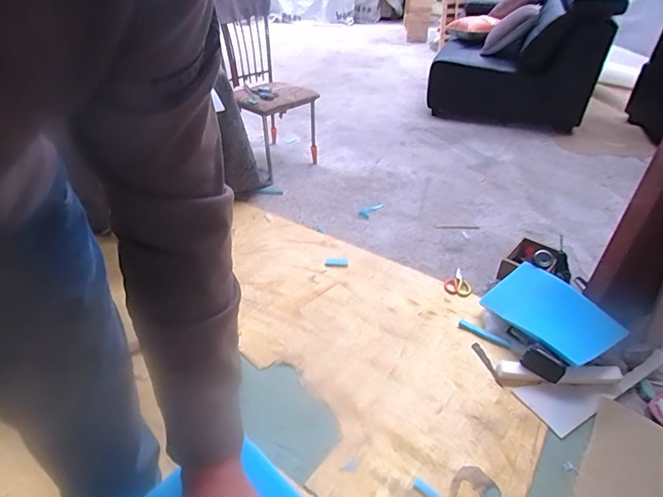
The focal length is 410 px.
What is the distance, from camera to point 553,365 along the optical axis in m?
1.178

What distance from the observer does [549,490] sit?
3.202 feet

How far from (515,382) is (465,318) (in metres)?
0.293

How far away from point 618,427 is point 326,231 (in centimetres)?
133.1

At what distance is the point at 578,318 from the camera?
48.72 inches

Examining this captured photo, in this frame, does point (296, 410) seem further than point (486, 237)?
No

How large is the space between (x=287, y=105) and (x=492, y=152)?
4.116 ft

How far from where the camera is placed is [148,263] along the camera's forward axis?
0.341 m

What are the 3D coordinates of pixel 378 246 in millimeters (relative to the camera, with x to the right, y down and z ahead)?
(219, -7, 1885)

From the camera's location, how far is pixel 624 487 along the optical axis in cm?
96.7

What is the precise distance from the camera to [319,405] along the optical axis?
1.215 metres

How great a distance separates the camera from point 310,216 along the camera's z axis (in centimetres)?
208.8

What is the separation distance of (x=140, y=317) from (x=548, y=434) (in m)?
1.129

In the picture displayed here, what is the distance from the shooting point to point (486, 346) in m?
1.326

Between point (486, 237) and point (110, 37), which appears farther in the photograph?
point (486, 237)

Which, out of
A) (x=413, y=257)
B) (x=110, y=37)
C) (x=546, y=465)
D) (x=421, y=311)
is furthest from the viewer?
(x=413, y=257)

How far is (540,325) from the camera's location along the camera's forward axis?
4.242 ft

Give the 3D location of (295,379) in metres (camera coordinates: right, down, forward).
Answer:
(-0.114, 0.417, 1.296)

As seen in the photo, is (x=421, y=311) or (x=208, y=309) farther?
(x=421, y=311)

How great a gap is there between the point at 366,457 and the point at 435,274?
0.796m

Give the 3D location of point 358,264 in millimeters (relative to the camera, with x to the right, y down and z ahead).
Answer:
(119, 69, 1767)

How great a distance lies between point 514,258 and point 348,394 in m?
0.834

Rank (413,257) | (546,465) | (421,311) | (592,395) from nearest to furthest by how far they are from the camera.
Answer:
(546,465)
(592,395)
(421,311)
(413,257)
